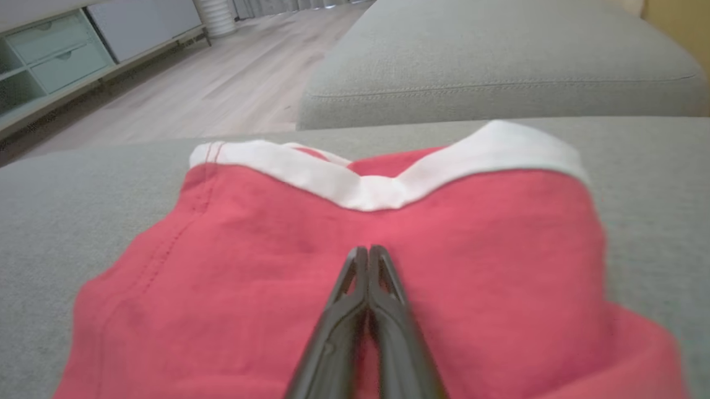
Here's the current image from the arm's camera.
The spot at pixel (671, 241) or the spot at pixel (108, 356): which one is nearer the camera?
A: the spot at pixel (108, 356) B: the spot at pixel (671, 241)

A

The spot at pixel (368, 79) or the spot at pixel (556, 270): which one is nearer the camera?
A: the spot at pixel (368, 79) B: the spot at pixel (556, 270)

B

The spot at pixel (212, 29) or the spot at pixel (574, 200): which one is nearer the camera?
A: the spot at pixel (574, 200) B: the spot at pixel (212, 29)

A

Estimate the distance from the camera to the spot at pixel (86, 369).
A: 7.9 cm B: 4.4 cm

A

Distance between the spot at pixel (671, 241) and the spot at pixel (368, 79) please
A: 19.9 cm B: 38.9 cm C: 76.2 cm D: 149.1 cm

B

